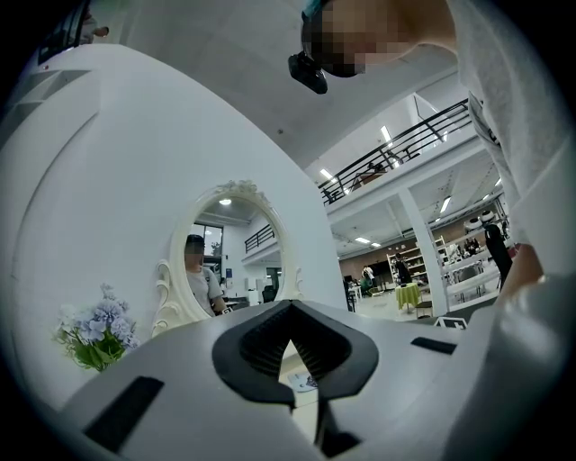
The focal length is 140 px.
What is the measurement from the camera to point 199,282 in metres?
0.392

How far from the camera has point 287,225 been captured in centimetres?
72.4

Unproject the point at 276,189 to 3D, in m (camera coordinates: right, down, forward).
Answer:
(-0.063, -0.244, 0.760)

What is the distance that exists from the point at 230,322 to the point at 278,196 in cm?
72.5

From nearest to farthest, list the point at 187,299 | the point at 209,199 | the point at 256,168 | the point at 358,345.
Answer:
1. the point at 358,345
2. the point at 187,299
3. the point at 209,199
4. the point at 256,168

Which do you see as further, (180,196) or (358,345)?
(180,196)

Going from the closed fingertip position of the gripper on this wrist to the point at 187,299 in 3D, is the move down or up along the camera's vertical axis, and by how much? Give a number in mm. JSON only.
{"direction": "down", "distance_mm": 157}

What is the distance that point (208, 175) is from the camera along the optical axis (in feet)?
1.619

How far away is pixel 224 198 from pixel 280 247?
339 millimetres

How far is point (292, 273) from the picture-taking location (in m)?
0.644

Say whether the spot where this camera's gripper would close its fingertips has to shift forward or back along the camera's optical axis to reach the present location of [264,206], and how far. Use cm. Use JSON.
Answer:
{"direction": "forward", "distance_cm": 52.5}

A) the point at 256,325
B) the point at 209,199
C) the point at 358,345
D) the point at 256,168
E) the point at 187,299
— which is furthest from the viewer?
the point at 256,168

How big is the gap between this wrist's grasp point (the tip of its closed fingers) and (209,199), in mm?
508

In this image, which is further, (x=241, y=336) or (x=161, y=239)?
(x=161, y=239)

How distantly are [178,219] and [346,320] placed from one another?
0.528m

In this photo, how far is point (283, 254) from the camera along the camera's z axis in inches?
26.00

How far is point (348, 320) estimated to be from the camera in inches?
2.82

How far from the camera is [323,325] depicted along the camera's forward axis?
0.225ft

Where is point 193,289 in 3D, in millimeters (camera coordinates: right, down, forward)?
(-298, 184, 365)

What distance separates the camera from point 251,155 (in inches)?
27.68

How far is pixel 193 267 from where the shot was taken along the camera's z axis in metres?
0.394

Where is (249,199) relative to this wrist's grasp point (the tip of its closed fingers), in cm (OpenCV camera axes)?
(-17.9, -20.1, 48.4)

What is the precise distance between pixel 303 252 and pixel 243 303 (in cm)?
41.6

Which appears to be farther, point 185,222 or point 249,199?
point 249,199

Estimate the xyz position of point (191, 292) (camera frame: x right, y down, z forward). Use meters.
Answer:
(-0.303, 0.190, 0.356)

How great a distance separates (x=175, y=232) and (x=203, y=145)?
1.396ft
